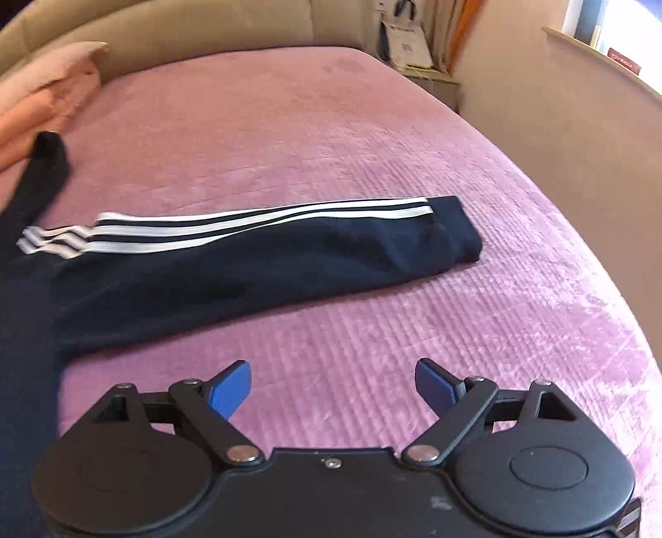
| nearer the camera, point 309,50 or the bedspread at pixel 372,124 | bedspread at pixel 372,124 |
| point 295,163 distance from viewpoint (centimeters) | 44 |
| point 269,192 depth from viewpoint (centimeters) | 39 |
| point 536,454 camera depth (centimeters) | 5 |
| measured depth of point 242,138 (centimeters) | 48 |
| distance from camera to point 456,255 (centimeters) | 33 |
